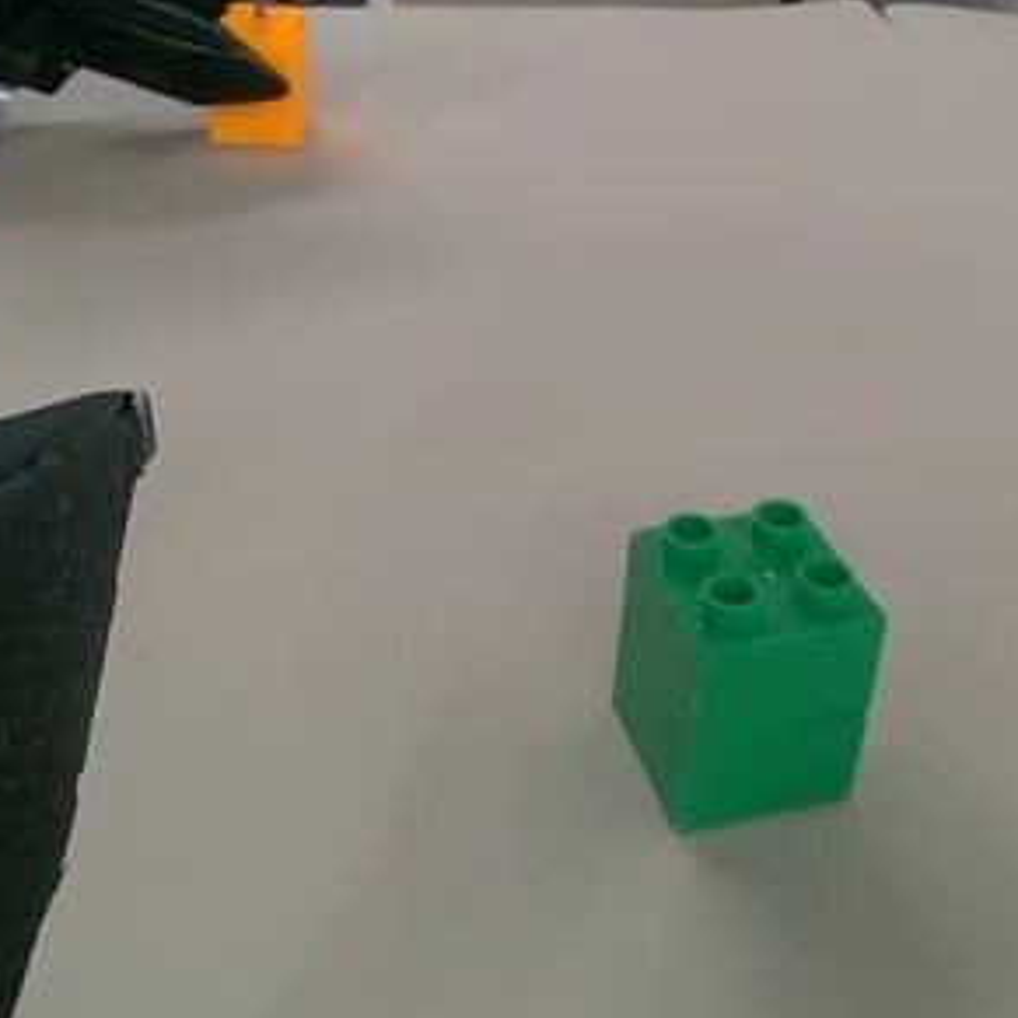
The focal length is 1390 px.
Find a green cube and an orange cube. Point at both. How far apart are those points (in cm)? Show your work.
Green cube: pixel (750, 666), depth ≈ 20.7 cm
Orange cube: pixel (281, 40), depth ≈ 47.1 cm
Gap in the image plane ≈ 19.3 cm
Depth gap = 47.1 − 20.7 = 26.4 cm
Straight-line distance = √(gap in the image plane² + depth gap²) = √(19.3² + 26.4²) = 32.7 cm
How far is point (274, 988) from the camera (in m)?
0.194
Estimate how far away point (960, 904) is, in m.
0.217
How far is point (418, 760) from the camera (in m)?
0.236
